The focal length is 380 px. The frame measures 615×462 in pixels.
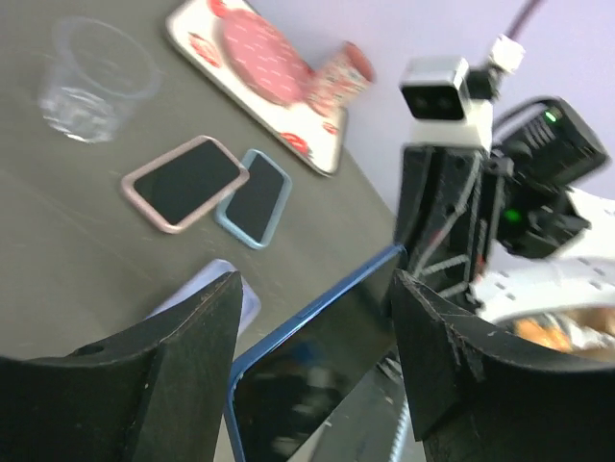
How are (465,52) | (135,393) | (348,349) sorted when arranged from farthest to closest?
(465,52) → (348,349) → (135,393)

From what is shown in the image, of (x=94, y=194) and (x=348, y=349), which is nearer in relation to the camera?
(x=348, y=349)

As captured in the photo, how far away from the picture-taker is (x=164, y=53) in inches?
20.31

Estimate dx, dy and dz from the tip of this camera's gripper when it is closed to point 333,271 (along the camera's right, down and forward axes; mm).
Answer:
(32, 43, 435)

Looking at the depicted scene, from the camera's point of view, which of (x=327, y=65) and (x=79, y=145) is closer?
(x=79, y=145)

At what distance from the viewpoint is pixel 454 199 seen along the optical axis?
0.25 m

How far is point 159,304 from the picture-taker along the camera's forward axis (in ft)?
1.21

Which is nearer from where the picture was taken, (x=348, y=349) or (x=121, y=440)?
(x=121, y=440)

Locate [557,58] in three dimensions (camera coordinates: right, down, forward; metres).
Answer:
(0.404, -0.285, 0.611)

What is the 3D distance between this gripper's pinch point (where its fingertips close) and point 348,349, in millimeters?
75

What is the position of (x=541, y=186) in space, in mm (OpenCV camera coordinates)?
(190, -38, 308)

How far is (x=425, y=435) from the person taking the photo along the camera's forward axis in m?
0.10

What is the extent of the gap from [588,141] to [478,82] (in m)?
0.11

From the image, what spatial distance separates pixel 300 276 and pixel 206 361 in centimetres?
42.7

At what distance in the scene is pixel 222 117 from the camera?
54.5cm

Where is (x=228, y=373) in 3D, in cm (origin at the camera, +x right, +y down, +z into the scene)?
(-2.8, 4.8, 12.6)

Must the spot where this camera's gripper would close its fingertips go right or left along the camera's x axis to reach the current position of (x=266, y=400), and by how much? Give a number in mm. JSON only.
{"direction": "left", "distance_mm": 21}

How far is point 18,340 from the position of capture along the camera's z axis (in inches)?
11.03

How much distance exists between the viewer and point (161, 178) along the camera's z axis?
0.41m

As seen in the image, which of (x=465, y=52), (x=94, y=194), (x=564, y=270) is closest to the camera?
(x=94, y=194)

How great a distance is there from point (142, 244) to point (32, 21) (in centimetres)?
26.7

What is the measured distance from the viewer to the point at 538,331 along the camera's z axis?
947 mm

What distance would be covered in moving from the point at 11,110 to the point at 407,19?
63.1 centimetres

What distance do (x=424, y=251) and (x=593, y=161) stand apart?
160 mm

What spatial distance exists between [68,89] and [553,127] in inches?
15.94

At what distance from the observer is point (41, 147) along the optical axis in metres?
0.35

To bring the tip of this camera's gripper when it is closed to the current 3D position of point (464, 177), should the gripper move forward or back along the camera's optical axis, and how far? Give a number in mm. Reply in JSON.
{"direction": "forward", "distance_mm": 101}
